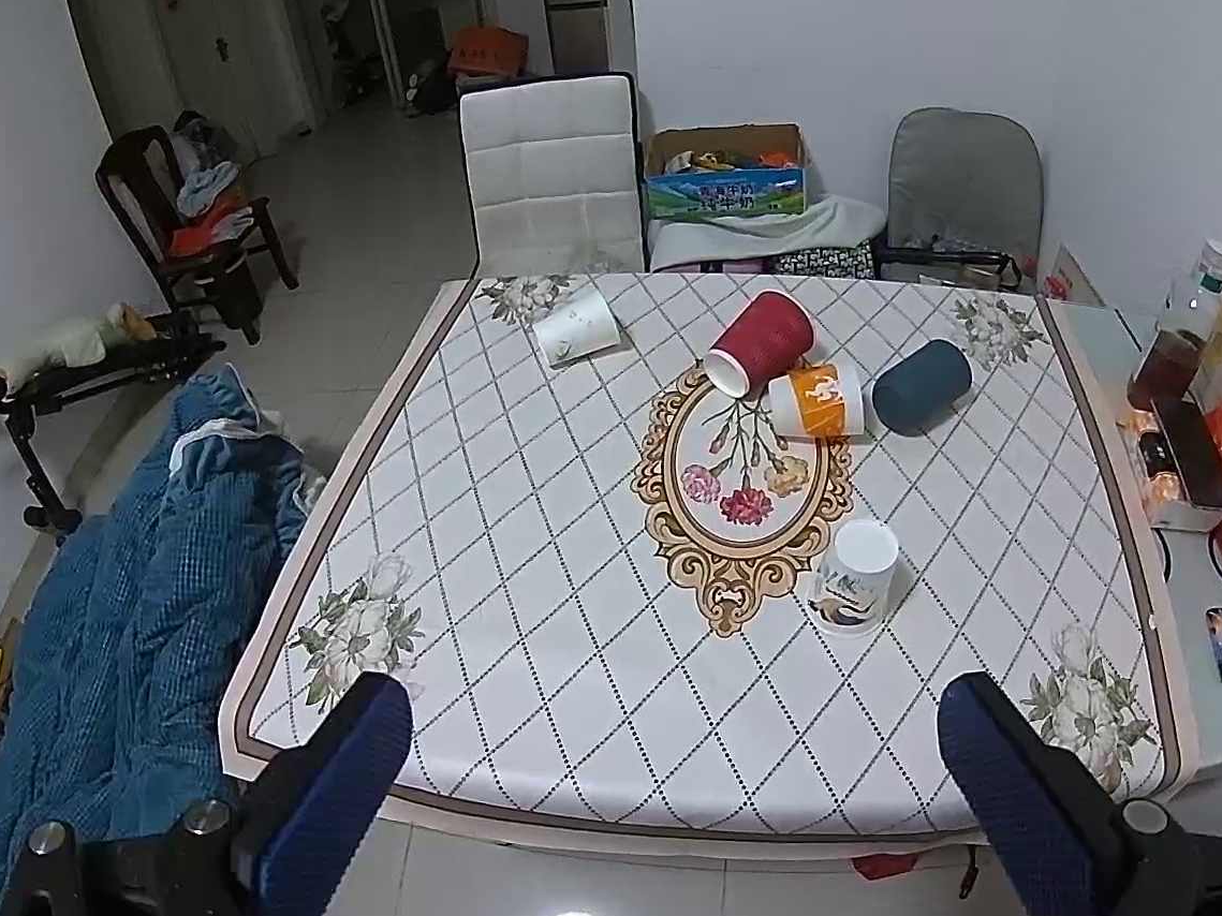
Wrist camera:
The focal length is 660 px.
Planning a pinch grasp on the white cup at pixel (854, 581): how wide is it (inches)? 2.3 inches
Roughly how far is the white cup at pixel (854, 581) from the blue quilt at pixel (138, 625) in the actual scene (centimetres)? 112.1 centimetres
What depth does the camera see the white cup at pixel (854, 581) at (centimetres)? 48.8 centimetres
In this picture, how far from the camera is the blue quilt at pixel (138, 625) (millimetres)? 838 millimetres
